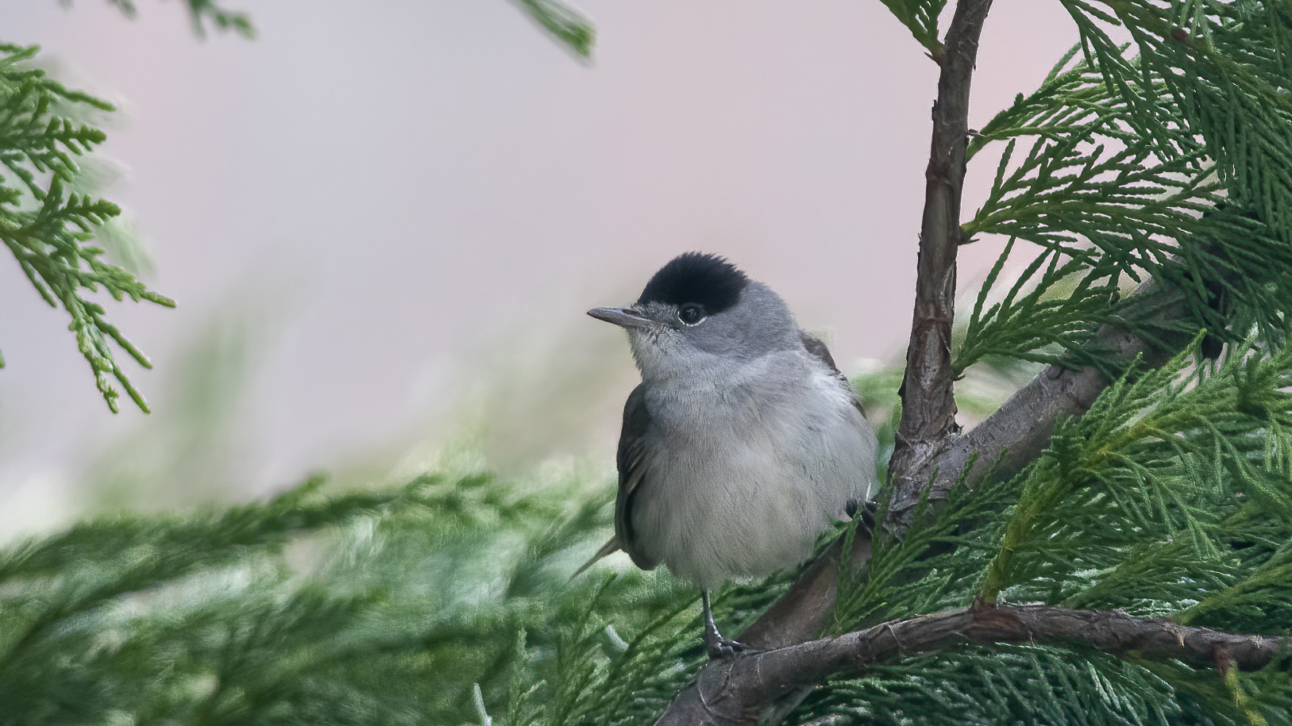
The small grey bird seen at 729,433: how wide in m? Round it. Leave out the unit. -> 0.06
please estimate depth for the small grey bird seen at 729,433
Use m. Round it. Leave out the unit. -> 0.36
